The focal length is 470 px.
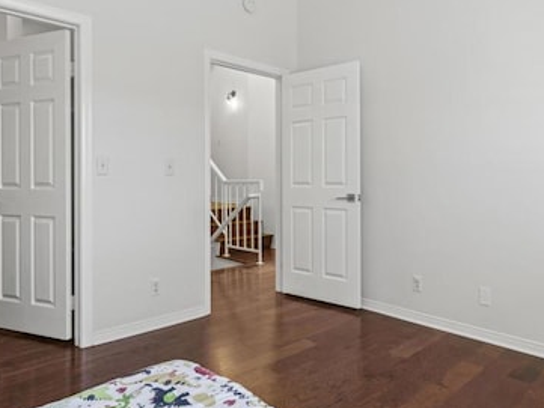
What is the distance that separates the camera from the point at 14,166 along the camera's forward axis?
11.3 ft

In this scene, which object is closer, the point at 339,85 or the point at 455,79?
the point at 455,79

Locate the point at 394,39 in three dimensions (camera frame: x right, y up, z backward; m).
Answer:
(0.98, 1.31, -3.63)

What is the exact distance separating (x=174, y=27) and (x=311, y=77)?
1241 mm

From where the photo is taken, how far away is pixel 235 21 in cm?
392

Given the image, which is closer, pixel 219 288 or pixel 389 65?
pixel 389 65

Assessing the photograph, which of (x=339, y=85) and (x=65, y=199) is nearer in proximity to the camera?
(x=65, y=199)

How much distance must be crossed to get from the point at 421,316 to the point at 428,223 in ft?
2.36

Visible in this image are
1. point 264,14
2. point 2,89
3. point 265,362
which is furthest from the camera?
point 264,14

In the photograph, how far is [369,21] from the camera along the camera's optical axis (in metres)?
3.79

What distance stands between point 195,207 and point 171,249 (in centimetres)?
37

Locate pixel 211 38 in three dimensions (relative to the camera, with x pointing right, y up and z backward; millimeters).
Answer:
(-478, 1338, -3761)

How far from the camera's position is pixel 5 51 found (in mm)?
3487

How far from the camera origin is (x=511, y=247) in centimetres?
304

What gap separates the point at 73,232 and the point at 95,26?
4.57ft

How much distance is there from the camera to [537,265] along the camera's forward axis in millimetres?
2923

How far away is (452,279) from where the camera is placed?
3365 millimetres

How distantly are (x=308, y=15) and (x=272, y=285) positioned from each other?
8.78ft

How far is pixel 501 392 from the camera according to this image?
244 centimetres

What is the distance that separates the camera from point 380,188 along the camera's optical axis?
382 cm

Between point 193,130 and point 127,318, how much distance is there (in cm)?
147

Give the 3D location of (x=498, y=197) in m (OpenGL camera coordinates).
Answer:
(1.54, 0.04, -3.09)

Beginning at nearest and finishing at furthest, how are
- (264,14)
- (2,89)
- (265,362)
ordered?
(265,362) < (2,89) < (264,14)
